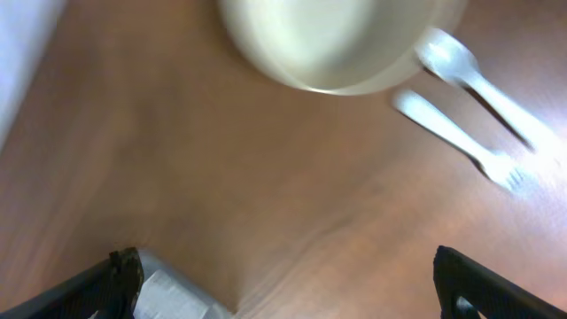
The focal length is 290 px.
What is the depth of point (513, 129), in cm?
27.6
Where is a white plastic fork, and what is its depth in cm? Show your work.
Position in the image: (499, 167)
Endpoints: (400, 93), (520, 183)
Size in the image = sqrt((520 - 400)^2 + (183 - 93)^2) = 150 px
Real size ≈ 15.3 cm
Distance = focal length * real size / size in the image = 290 * 15.3 / 150 = 29.6 cm
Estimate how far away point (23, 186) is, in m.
0.394
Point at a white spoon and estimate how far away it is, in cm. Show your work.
Position in the image: (446, 57)
Endpoints: (425, 40), (561, 147)
Size in the image = sqrt((561 - 425)^2 + (147 - 40)^2) = 173 px
Real size ≈ 16.7 cm
Distance = focal length * real size / size in the image = 290 * 16.7 / 173 = 28.0 cm
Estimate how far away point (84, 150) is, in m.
0.363
